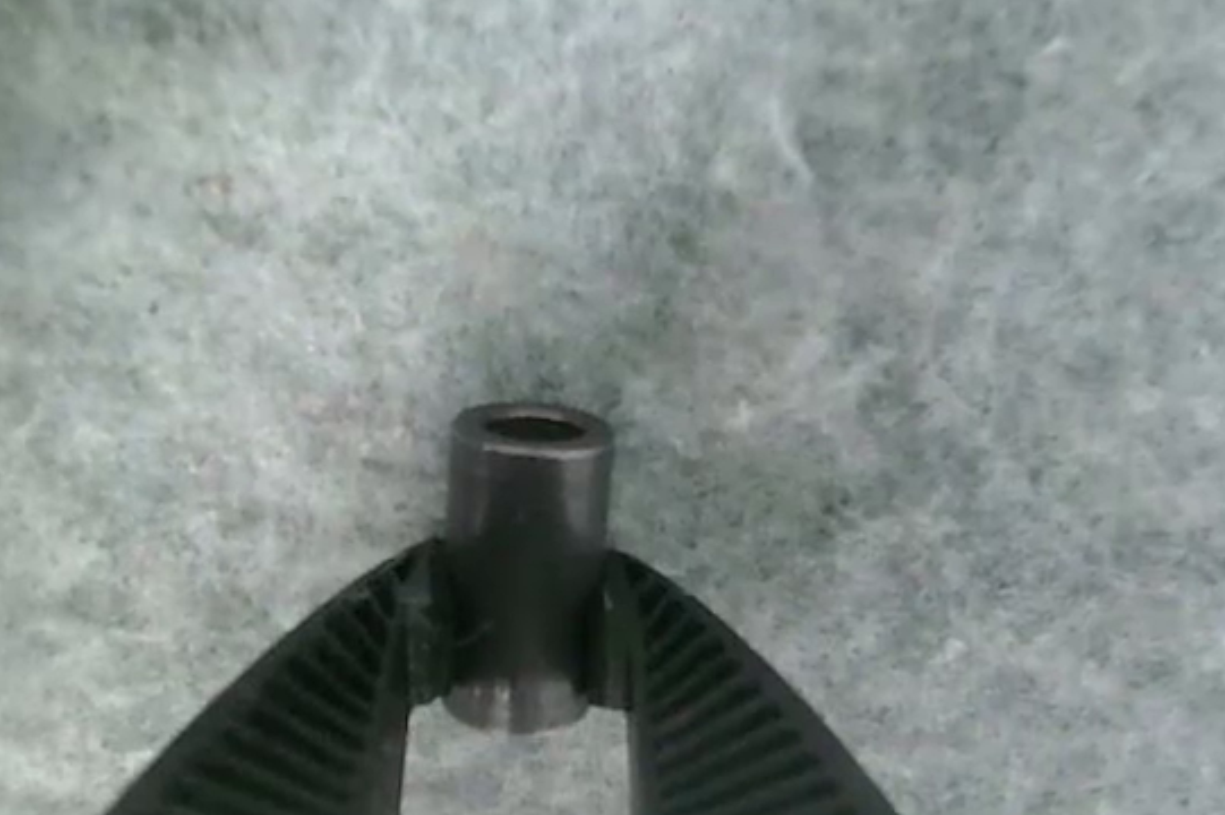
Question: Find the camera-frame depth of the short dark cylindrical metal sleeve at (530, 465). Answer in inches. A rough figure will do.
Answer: approx. 4 in

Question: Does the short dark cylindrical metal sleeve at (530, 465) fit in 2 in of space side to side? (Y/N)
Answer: Y

